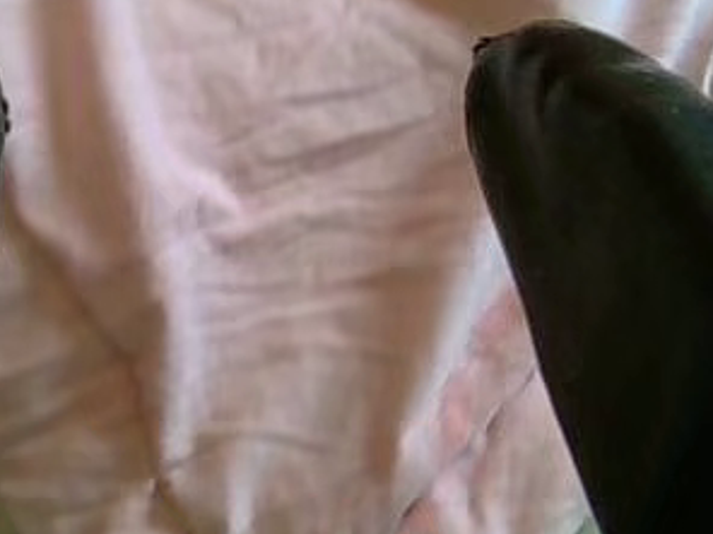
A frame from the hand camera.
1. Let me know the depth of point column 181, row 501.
Approx. 28.1cm.
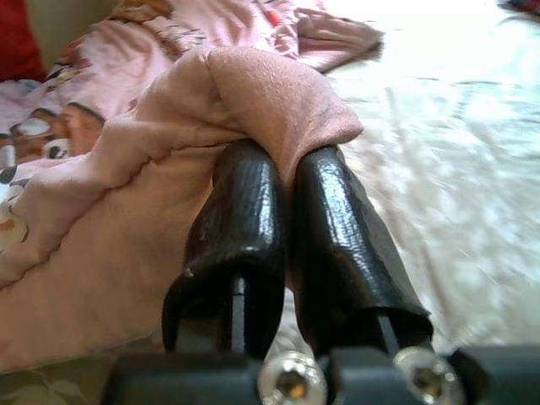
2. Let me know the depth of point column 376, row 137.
Approx. 54.4cm.
